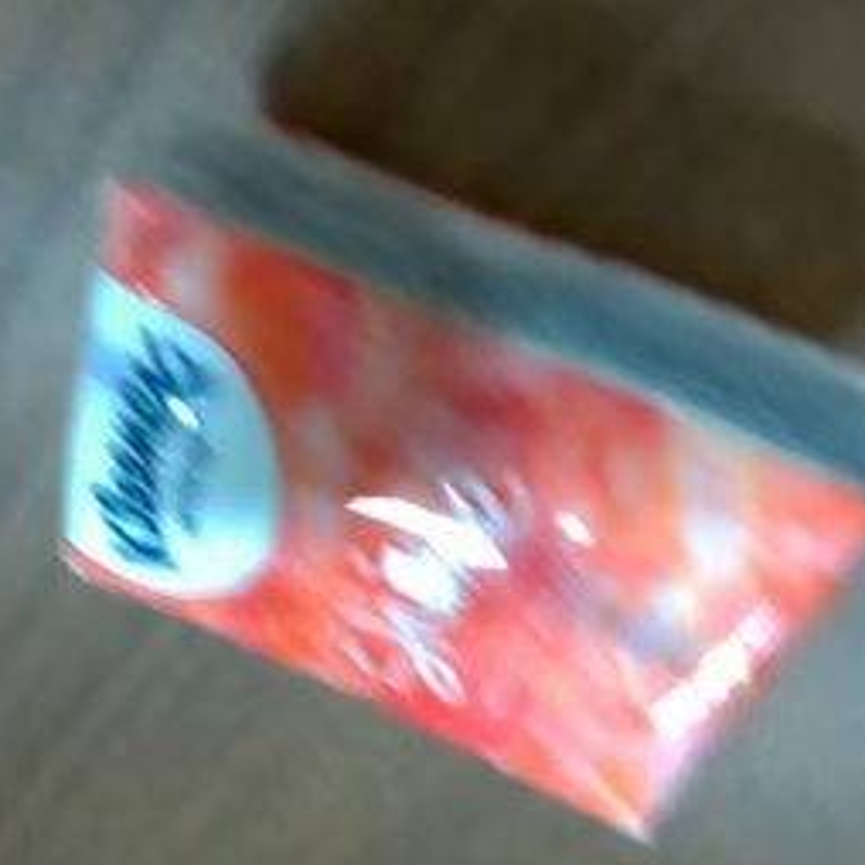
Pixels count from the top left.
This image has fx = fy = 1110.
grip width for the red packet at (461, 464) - 7.1cm
